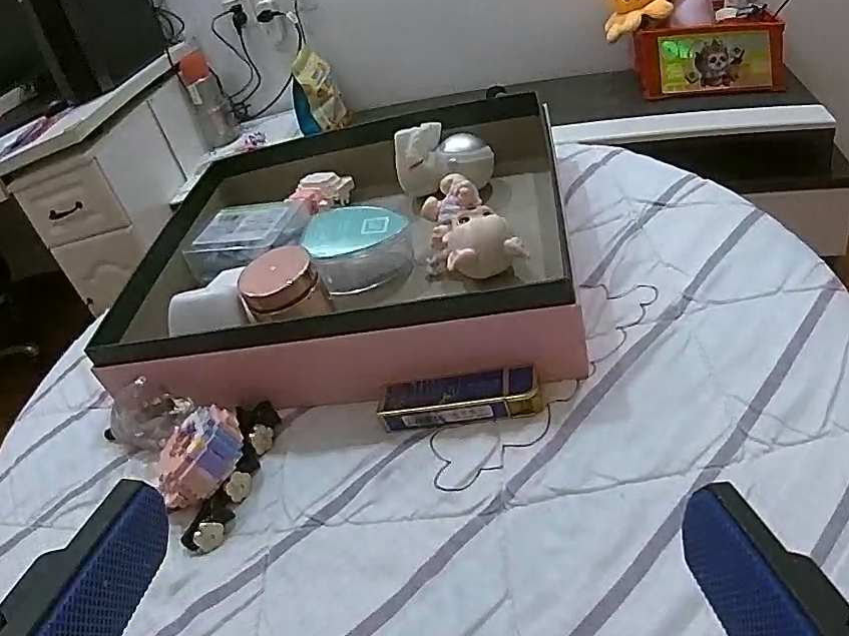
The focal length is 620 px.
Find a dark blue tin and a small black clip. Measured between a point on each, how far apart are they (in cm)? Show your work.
Dark blue tin: at (457, 403), depth ≈ 28.4 cm
Small black clip: at (219, 517), depth ≈ 27.2 cm
Gap across the image ≈ 12.6 cm
Depth gap = 28.4 − 27.2 = 1.2 cm
Distance = √(gap across the image² + depth gap²) = √(12.6² + 1.2²) = 12.7 cm
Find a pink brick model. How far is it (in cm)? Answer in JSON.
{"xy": [199, 452], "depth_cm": 27.3}
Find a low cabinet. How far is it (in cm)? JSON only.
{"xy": [734, 126], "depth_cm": 102.8}
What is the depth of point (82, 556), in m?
0.079
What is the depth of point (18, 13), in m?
1.262
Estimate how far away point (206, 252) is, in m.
0.419
